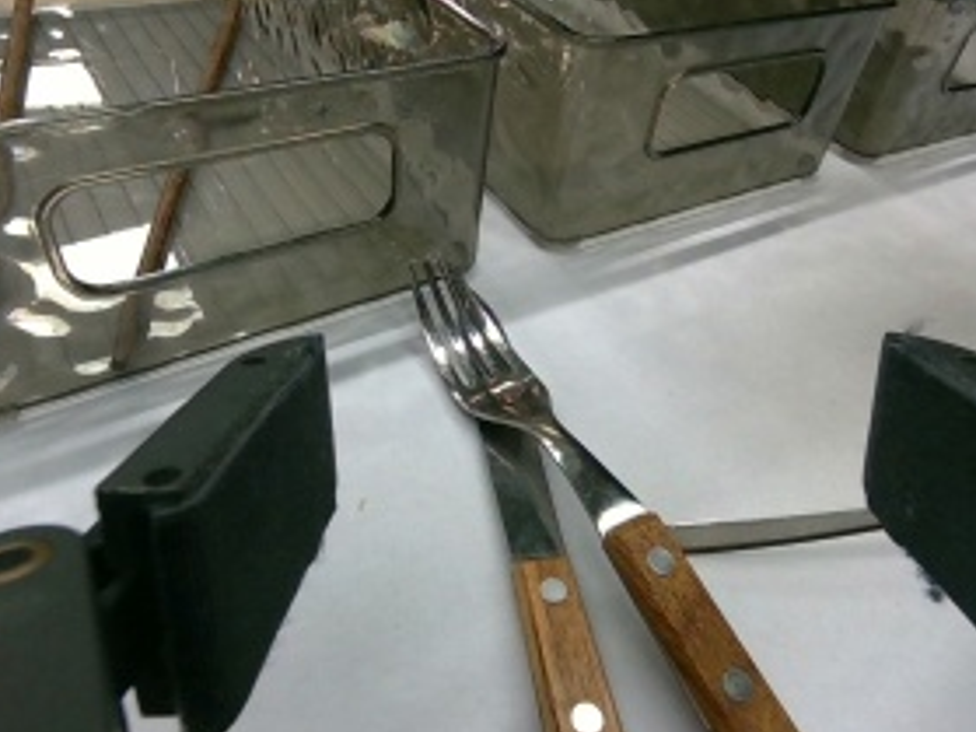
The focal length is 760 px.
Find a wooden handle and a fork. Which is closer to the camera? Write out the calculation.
Wooden handle: pixel (746, 716), depth ≈ 14.1 cm
Fork: pixel (498, 390), depth ≈ 21.2 cm
Comparison: 14.1 < 21.2
Closer: wooden handle
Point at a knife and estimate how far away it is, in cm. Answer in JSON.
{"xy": [571, 684], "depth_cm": 14.7}
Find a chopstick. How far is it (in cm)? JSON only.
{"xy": [173, 204], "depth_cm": 25.0}
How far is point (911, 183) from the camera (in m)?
0.346
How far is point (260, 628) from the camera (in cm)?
7.7
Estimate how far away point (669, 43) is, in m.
0.232
